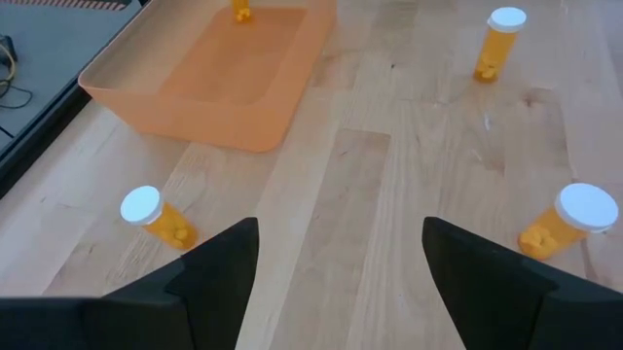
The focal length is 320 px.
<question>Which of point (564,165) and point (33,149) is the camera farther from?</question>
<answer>point (33,149)</answer>
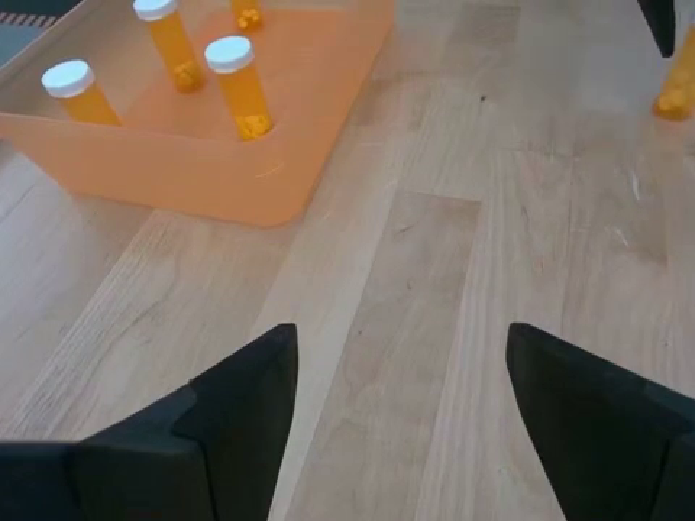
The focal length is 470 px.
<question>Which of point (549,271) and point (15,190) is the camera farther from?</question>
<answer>point (15,190)</answer>
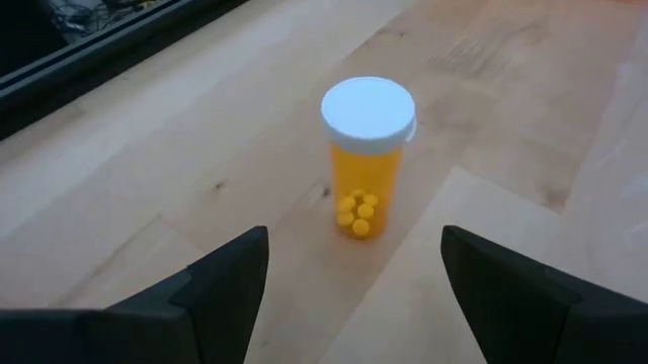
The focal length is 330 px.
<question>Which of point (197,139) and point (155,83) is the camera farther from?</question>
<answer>point (155,83)</answer>
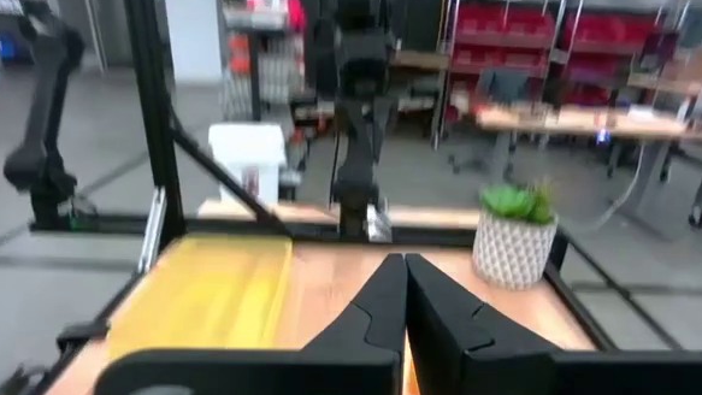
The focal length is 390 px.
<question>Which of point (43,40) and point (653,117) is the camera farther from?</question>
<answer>point (653,117)</answer>
